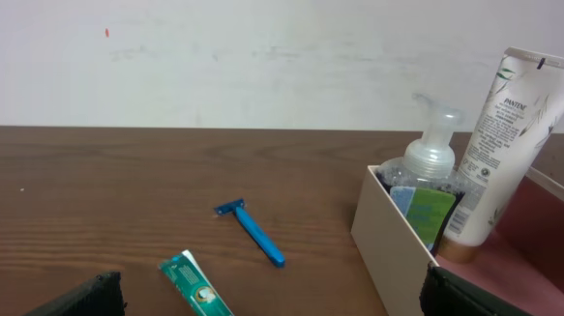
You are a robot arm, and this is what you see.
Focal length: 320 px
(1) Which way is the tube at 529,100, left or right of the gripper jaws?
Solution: right
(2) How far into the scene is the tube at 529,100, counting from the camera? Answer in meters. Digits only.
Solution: 0.253
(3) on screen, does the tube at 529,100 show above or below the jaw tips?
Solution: above
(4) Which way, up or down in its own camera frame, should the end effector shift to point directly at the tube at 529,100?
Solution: up
